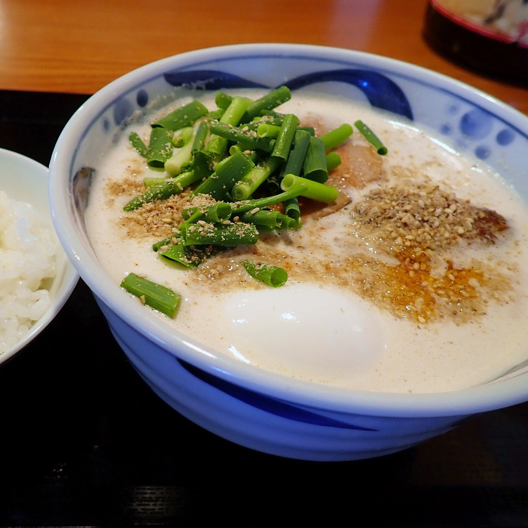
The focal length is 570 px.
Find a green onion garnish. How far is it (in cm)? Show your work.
Position in the image: (220, 234)
Endpoints: (184, 235), (258, 234)
Size in the image = sqrt((258 - 184)^2 + (235 - 234)^2) = 74 px
Real size ≈ 2.5 cm
Distance = focal length * real size / size in the image = 570 * 2.5 / 74 = 19.3 cm
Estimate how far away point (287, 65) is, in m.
0.269
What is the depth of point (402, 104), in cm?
26.6
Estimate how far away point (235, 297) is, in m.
0.183
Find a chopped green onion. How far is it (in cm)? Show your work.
Position in the image: (174, 183)
Endpoints: (124, 210), (210, 157)
Size in the image = sqrt((210 - 124)^2 + (210 - 157)^2) = 101 px
Real size ≈ 3.8 cm
Distance = focal length * real size / size in the image = 570 * 3.8 / 101 = 21.4 cm
